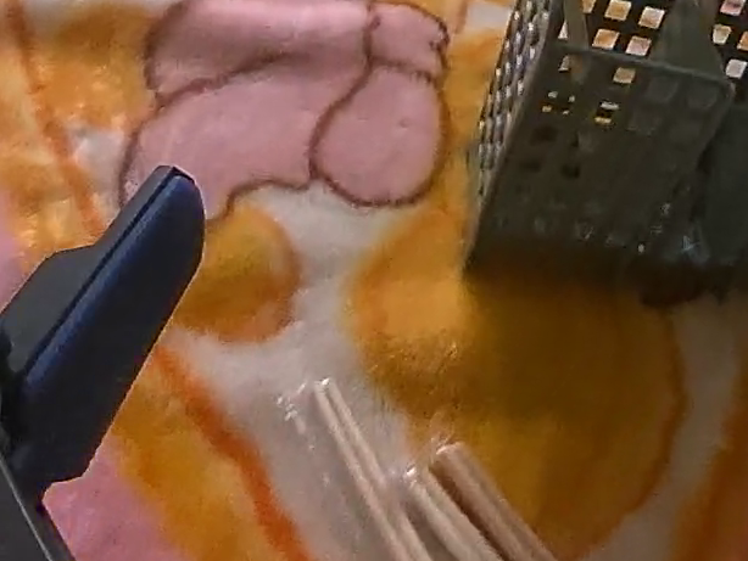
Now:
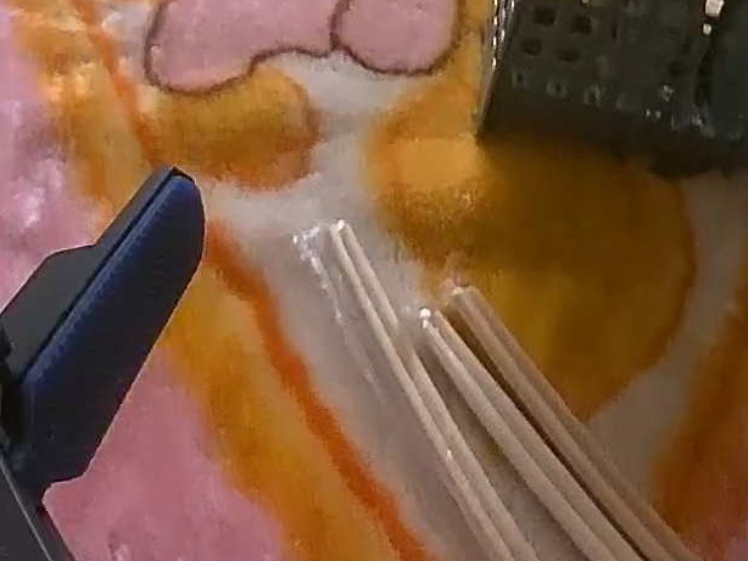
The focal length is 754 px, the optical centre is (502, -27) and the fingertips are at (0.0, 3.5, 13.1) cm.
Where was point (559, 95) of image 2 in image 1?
[548, 233]
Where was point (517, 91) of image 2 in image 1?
[504, 234]
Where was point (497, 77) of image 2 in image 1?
[484, 216]
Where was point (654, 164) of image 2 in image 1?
[645, 294]
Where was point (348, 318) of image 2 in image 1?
[335, 480]
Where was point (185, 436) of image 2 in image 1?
out of view
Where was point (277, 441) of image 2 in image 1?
out of view
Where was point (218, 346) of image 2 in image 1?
[209, 509]
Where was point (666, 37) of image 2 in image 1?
[660, 178]
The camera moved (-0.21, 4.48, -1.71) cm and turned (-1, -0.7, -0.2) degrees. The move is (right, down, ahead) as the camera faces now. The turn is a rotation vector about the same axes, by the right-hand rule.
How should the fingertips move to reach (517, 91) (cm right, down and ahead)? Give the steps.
Match in image 1: (504, 234)
Lens distortion: too large to triangulate
Depth by eye: about 28.2 cm
Right of the camera = (x - centre x) * depth / focal length = (517 - 502) * 28.2 / 754 = 0.6 cm
Down from the camera = (y - centre y) * depth / focal length = (91 - (-27)) * 28.2 / 754 = 4.4 cm
Offset = (right, down, depth) - fingertips = (0.6, 4.4, 28.2) - (0.0, 3.5, 13.1) = (0.6, 0.9, 15.1) cm
Between the fingers? no
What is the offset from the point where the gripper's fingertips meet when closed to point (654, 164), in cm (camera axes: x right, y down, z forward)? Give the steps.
Match in image 1: (645, 294)
Lens distortion: too large to triangulate
Depth by eye: about 29.5 cm
Right of the camera: about 6.2 cm
Down from the camera: about 7.8 cm
Offset = (right, down, depth) - fingertips = (6.2, 7.8, 29.5) - (0.0, 3.5, 13.1) = (6.2, 4.3, 16.4) cm
Between the fingers? no
